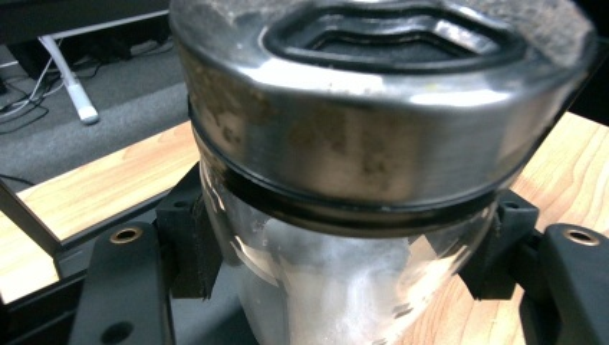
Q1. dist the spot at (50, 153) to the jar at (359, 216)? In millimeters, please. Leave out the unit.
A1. 1674

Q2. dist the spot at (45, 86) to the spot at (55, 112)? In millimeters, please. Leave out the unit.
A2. 321

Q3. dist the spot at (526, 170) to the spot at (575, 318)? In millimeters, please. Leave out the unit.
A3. 333

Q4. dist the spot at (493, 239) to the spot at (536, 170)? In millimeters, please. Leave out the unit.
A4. 318

